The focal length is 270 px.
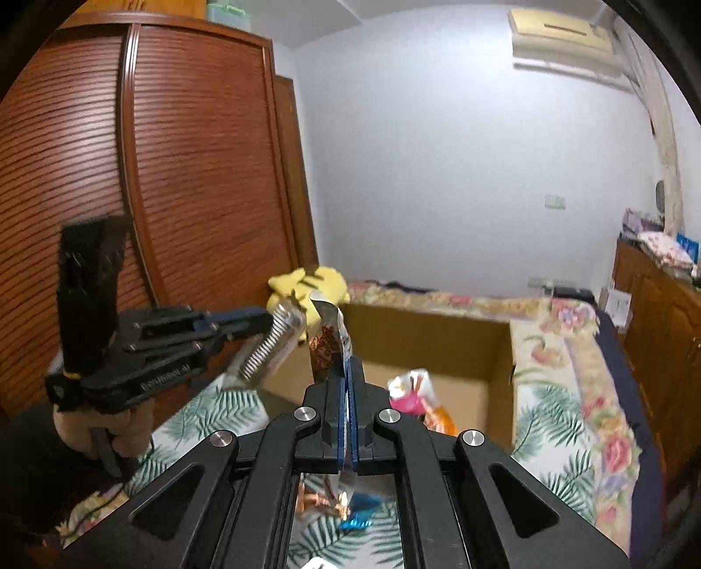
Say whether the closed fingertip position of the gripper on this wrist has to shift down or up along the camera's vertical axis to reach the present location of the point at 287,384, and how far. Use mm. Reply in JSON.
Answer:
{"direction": "down", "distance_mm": 97}

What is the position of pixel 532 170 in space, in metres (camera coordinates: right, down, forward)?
(1.286, -0.810, 1.360)

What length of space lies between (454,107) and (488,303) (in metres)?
1.35

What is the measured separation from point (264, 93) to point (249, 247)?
72.9 cm

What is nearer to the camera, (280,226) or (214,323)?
(214,323)

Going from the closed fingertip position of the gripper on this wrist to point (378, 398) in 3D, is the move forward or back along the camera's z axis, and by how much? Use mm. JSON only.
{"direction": "back", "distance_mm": 37}

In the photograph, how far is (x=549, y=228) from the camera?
57.36 inches

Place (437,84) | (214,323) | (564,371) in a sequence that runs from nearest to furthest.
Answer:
(214,323), (564,371), (437,84)

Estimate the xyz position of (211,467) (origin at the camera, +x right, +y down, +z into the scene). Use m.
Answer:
(-0.033, 0.045, 0.052)

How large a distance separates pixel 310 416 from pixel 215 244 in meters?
0.94

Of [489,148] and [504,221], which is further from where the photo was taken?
[504,221]

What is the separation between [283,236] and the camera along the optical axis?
121.0 cm

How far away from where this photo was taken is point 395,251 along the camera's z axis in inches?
82.88

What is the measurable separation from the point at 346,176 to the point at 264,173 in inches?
43.67

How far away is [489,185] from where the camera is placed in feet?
5.13

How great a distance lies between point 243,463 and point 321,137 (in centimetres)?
229.8

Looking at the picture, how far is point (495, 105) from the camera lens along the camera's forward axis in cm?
127.8

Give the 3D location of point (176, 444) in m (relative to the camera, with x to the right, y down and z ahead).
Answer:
(-0.279, 0.259, 0.335)

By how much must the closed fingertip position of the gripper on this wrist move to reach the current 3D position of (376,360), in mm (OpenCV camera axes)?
(64, 97, 372)

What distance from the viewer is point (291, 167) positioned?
1932 mm

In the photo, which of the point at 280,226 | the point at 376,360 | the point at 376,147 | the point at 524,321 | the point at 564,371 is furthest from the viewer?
the point at 376,147

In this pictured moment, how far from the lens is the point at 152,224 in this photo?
2.132 feet

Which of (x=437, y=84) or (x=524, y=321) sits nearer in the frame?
(x=524, y=321)

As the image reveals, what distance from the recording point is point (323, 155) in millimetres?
2021

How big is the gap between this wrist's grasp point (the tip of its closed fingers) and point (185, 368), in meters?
0.09

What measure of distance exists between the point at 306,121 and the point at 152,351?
232.9 centimetres

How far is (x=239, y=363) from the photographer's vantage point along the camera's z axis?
0.647ft
